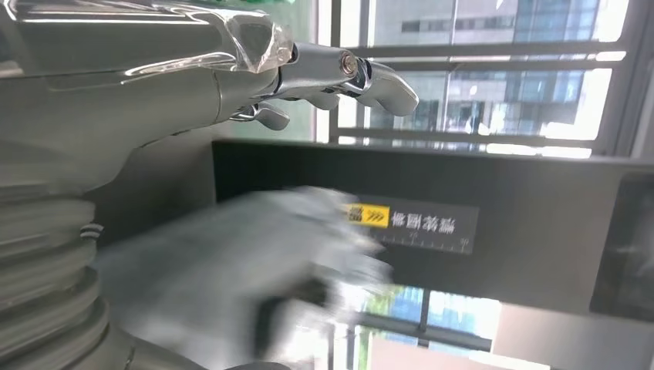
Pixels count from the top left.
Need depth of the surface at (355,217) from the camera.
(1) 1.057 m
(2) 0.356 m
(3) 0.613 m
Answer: (2)
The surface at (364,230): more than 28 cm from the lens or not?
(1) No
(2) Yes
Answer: (2)
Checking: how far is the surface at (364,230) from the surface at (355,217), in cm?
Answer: 1.6 cm
